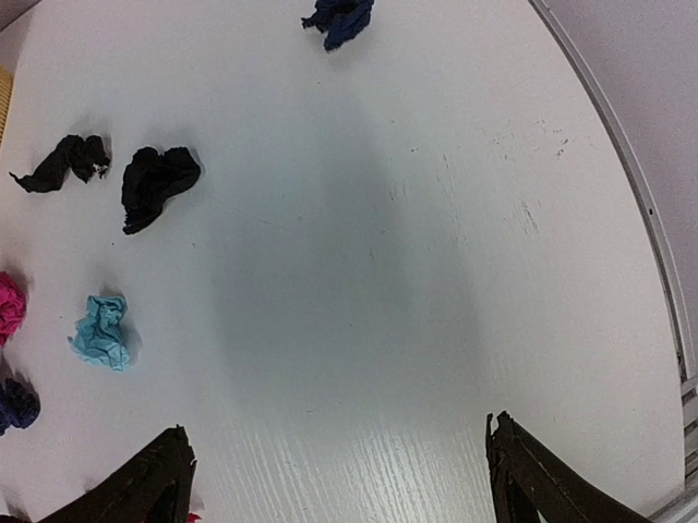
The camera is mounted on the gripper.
Who's farther from the camera here, point (x=584, y=464) or point (x=91, y=208)?
point (x=91, y=208)
Find the real distance, not the image one, between point (x=584, y=464) and point (x=296, y=388). Answer in centimetres. Roughly is fine.
19
What's the distance to point (x=31, y=389) from the camera position, in centimetres? Roughly is fine.
22
How far off is point (x=296, y=388) from whoever took this picture, in centimetres? Roughly is fine.
21
What's the depth to point (x=504, y=124), in centimetres? Roughly is fine.
22
